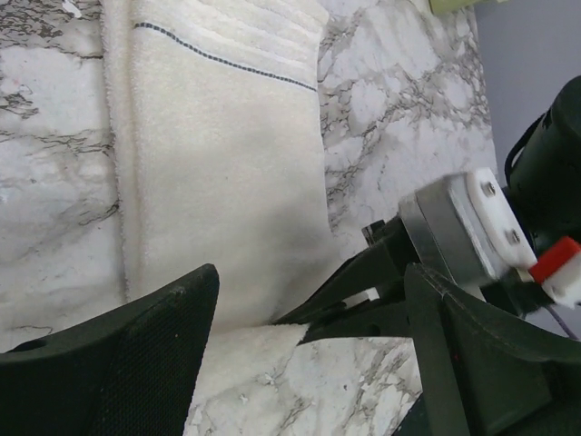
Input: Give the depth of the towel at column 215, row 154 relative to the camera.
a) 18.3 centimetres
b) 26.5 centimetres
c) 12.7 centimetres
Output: b)
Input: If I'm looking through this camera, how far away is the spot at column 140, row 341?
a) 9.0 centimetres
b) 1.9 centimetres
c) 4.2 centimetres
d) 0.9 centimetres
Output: a)
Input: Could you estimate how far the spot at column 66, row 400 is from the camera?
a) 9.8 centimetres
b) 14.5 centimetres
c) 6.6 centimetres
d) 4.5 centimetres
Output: c)
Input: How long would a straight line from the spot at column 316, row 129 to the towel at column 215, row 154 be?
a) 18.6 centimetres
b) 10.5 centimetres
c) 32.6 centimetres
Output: b)
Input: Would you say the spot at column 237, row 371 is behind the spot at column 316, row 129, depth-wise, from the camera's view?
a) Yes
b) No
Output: b)
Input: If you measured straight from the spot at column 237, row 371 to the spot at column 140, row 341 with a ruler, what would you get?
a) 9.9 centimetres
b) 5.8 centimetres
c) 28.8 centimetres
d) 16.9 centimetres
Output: d)
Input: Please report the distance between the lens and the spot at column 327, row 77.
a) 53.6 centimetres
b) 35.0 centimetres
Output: b)
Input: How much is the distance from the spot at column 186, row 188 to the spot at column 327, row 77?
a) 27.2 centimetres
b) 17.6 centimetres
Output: b)
